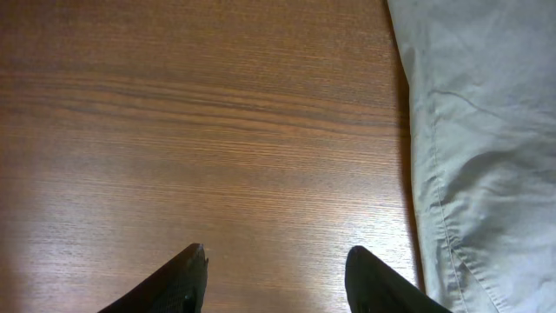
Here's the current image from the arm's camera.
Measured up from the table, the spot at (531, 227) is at 1.5 in.
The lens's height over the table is 10.9 in.
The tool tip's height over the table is 7.5 in.
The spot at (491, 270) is 1.4 in above the table.
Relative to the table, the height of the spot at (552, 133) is 0.7 in.
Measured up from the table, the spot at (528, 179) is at 1.1 in.
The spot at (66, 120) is 0.0 in above the table.
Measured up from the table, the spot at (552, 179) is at 1.4 in.
